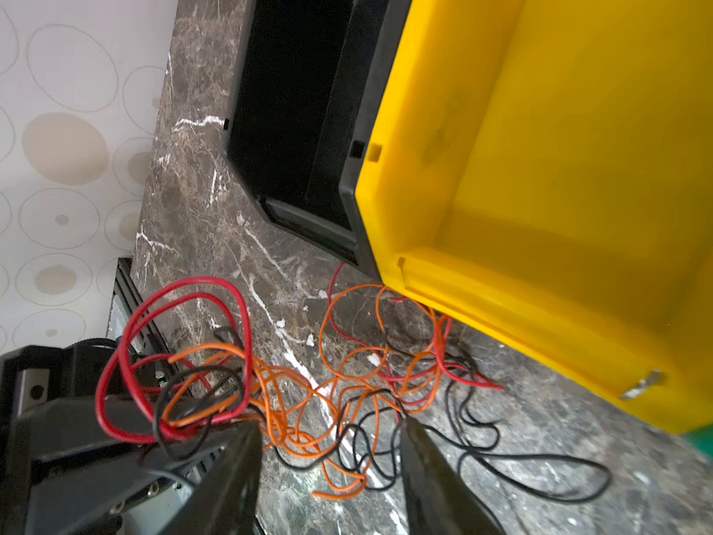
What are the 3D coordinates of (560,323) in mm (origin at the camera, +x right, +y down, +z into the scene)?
(73, 19, 114)

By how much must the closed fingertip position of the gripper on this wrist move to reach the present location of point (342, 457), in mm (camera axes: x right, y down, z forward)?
(-2, 85, 134)

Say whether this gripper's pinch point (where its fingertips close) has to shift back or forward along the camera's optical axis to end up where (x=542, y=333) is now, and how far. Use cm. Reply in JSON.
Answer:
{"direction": "forward", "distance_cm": 2.7}

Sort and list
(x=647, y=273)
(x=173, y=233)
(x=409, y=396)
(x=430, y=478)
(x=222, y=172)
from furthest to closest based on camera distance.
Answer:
(x=173, y=233) > (x=222, y=172) > (x=409, y=396) > (x=647, y=273) > (x=430, y=478)

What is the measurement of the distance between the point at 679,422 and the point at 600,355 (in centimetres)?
2.5

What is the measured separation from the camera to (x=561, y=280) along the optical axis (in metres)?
0.150

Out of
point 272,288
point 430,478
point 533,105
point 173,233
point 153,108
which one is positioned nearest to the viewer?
point 430,478

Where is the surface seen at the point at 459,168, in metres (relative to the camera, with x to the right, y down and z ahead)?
(0.055, -0.051, 0.169)

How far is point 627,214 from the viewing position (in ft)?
0.450

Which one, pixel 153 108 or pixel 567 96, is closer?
pixel 567 96

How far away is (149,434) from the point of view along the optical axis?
113 mm

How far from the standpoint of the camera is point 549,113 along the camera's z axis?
0.152m

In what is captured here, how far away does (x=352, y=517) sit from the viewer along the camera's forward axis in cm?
22.2

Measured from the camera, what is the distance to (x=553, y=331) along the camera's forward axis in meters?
0.117

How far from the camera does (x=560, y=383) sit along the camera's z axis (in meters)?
0.152

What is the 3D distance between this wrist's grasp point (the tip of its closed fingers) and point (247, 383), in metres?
0.042

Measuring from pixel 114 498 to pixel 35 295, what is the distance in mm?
617

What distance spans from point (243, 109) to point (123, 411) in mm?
168

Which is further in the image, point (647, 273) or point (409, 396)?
point (409, 396)

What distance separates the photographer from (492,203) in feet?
0.547

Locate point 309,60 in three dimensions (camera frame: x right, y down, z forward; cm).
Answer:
(-3.4, -13.8, 20.9)

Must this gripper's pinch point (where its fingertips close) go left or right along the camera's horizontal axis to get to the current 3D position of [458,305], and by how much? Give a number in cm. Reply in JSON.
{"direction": "right", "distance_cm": 5.6}

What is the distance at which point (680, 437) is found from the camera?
13.1cm

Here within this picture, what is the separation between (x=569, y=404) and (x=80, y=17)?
0.673 metres

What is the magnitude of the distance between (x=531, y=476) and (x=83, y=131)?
2.192 ft

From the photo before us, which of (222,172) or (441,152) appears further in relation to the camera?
(222,172)

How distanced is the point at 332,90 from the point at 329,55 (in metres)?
0.021
